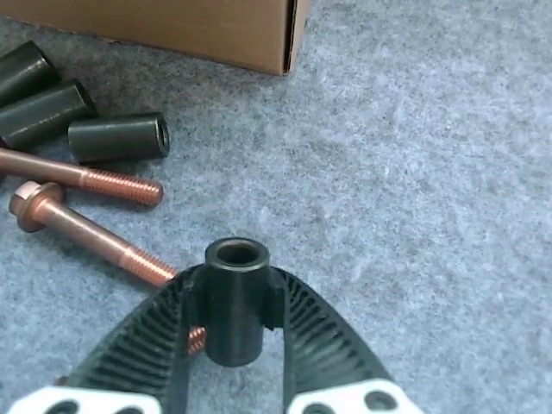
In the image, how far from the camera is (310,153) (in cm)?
16.1

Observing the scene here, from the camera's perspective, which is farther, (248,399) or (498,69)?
(498,69)

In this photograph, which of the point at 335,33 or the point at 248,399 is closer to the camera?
the point at 248,399

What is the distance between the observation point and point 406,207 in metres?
0.154

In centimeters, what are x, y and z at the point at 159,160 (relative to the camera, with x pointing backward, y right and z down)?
(-16.3, -5.1, -1.9)

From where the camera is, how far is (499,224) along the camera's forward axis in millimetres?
151

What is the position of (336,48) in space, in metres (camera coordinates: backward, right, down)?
(-0.175, 0.024, -0.071)

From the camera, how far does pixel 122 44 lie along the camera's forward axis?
180 mm

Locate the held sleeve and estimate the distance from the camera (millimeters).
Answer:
(234, 314), 113 millimeters

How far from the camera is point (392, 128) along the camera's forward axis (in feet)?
0.536

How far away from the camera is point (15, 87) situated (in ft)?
0.524

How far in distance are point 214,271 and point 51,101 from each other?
0.347 ft

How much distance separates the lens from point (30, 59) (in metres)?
0.161

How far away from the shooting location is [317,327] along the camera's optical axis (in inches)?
3.98

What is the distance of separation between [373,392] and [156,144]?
118 millimetres

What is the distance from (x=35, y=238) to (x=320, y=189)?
0.376ft

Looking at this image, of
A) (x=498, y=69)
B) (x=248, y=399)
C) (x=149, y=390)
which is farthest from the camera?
(x=498, y=69)

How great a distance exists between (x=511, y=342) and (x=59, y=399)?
0.460 ft
